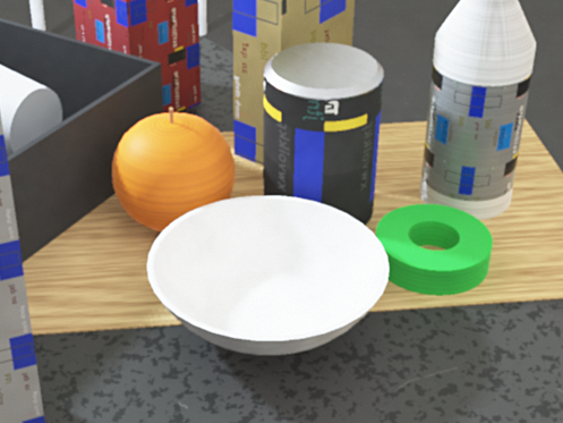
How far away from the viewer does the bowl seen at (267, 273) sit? about 64.0 cm
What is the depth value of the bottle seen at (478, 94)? about 64.9 cm
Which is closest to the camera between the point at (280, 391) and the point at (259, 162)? the point at (280, 391)
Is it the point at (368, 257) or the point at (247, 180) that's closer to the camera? the point at (368, 257)
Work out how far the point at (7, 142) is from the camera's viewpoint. about 69.5 cm
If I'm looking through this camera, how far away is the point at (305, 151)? about 63.7 cm
